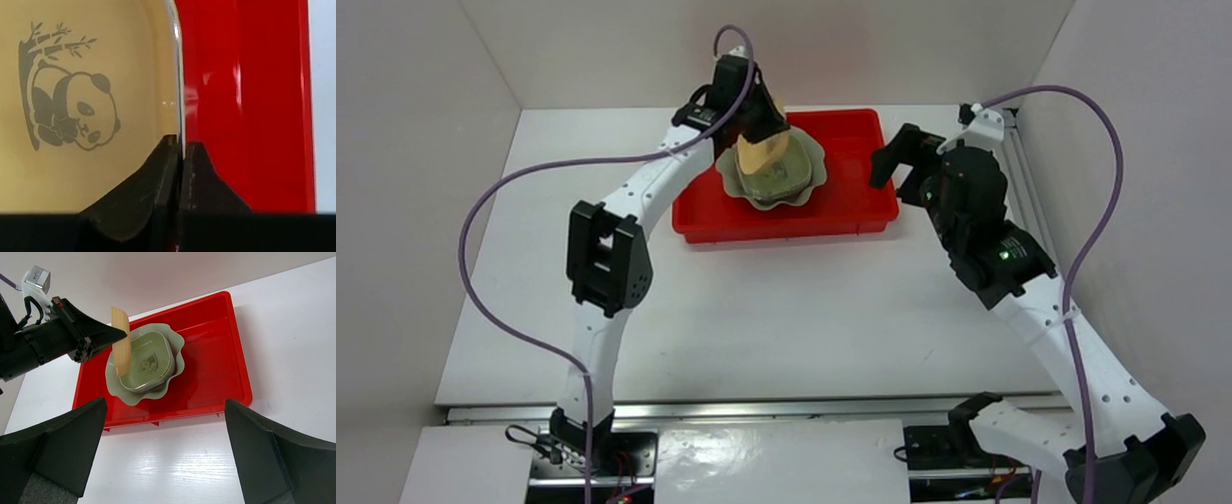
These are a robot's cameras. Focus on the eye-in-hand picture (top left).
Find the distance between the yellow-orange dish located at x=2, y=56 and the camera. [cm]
Measured from the camera, the yellow-orange dish located at x=2, y=56 is 17.4 centimeters away.

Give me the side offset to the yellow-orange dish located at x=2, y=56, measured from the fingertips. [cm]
Seen from the wrist camera, the yellow-orange dish located at x=2, y=56 is offset from the fingertips by 7.9 centimeters left.

